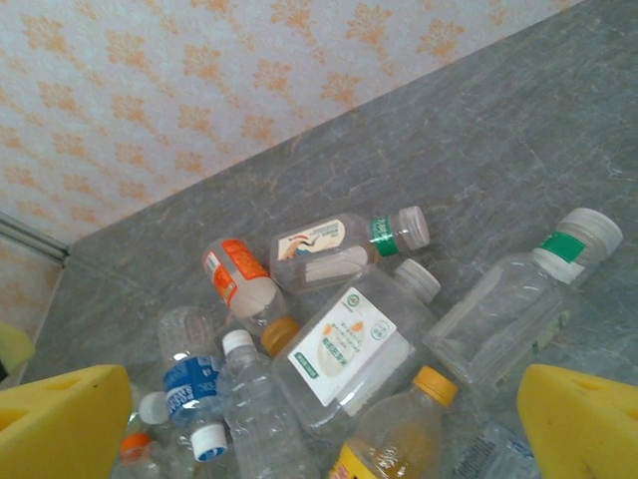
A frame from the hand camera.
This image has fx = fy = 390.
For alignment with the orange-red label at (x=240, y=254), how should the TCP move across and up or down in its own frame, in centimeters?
Left 9.5 cm; down 14.3 cm.

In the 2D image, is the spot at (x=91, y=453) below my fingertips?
Yes.

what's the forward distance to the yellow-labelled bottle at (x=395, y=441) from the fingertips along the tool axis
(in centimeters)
11.4 cm.

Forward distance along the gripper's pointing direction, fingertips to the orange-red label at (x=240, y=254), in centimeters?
32.5 cm.

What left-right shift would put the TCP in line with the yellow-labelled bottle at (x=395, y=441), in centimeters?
Right 5.1 cm.

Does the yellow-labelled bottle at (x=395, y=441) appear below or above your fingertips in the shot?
Below.

